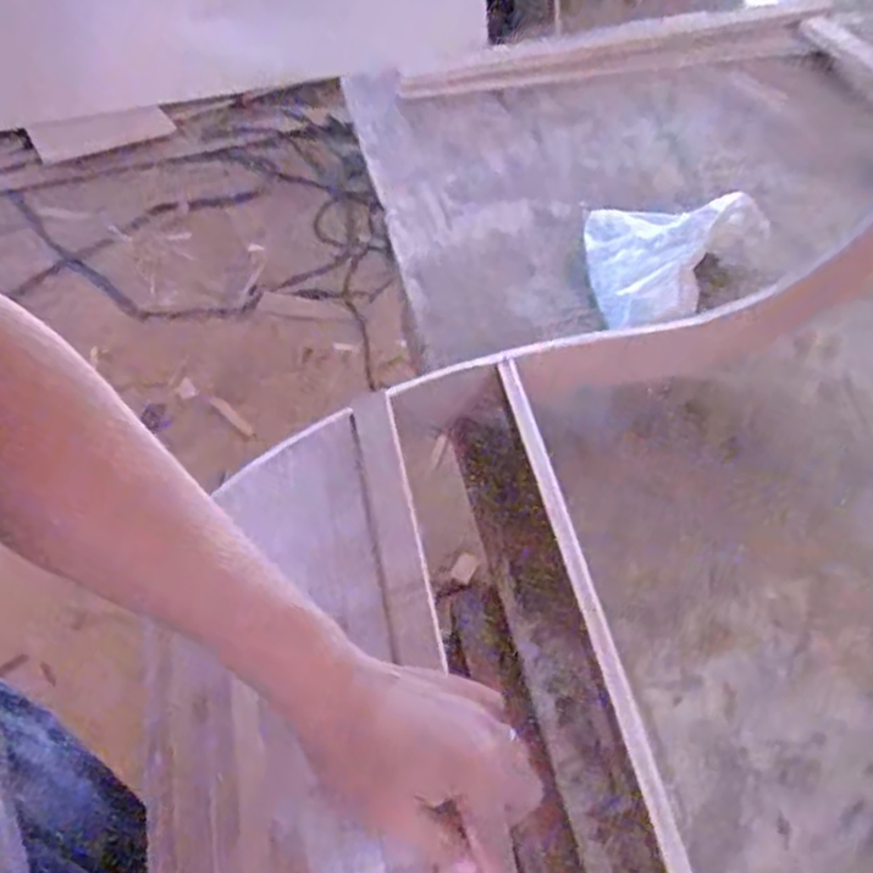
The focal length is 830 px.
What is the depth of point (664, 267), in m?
0.657
